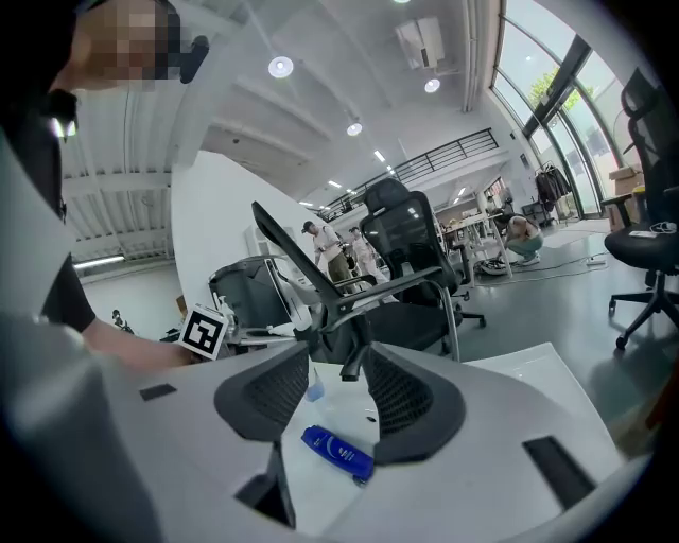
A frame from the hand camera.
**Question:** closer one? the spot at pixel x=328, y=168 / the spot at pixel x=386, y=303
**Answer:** the spot at pixel x=386, y=303

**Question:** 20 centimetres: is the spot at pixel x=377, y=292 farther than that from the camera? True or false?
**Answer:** true

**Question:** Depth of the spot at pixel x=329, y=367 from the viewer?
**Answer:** 39 centimetres

